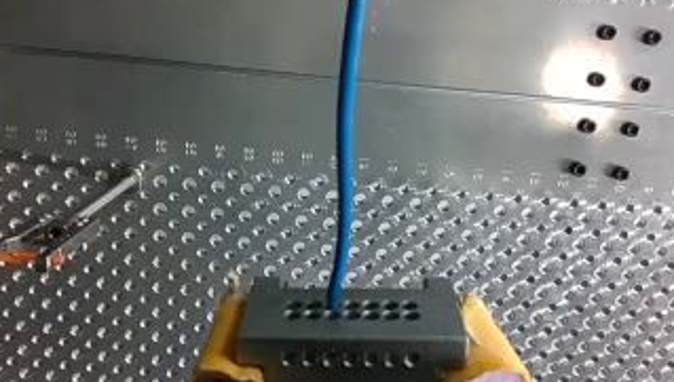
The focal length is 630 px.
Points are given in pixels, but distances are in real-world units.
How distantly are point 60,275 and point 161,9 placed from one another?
0.203m

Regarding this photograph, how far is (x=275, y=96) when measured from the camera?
0.431 metres

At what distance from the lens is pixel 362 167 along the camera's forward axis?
1.454 ft

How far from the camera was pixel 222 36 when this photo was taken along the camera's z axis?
421 millimetres

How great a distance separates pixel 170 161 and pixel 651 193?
13.27 inches

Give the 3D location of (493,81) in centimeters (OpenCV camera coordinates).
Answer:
(10.4, -7.3, 42.8)

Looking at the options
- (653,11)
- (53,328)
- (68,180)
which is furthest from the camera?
(53,328)

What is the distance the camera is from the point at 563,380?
485 millimetres

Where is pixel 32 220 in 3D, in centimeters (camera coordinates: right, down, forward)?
(-21.4, 2.1, 45.2)

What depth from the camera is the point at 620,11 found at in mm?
417

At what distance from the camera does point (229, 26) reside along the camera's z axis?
0.420m

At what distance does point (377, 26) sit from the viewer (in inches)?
16.51

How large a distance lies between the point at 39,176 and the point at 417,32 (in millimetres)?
275

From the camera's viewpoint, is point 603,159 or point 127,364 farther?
point 127,364

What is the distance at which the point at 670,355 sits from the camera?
1.571ft

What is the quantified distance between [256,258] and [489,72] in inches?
8.15

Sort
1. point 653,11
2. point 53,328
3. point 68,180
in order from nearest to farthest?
point 653,11
point 68,180
point 53,328

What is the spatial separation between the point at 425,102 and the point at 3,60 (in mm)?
279

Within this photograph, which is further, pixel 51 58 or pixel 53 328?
pixel 53 328

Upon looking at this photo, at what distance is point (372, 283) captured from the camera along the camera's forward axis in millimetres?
464

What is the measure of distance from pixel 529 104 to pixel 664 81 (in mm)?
90

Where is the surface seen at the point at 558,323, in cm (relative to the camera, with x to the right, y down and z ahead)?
(16.7, 10.0, 47.3)
